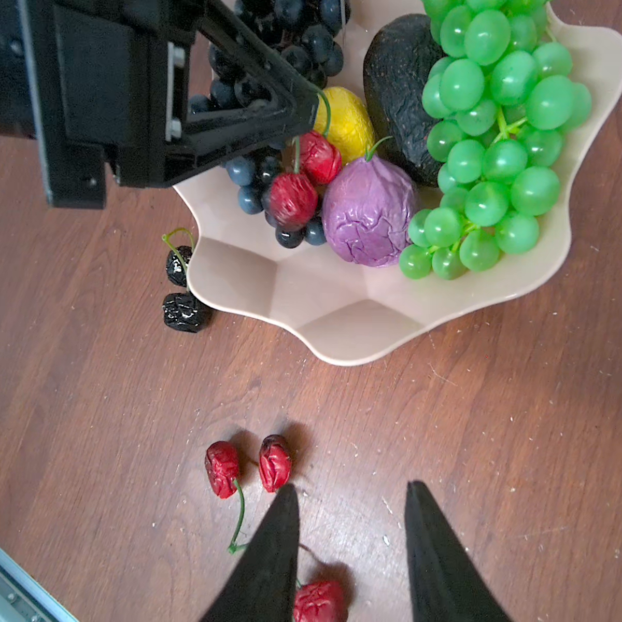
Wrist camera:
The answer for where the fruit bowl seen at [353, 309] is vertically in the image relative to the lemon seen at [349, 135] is down.
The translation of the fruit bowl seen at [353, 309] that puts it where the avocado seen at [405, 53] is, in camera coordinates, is 3 cm right, 13 cm up and 1 cm back.
